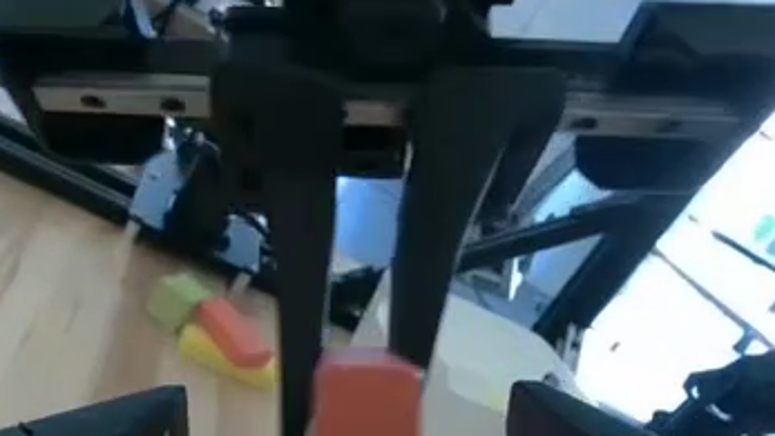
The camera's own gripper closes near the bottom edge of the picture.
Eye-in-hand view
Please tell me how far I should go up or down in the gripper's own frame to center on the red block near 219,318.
down 14.4 cm
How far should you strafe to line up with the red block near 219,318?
left 5.9 cm
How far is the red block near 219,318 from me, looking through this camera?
53.1 cm
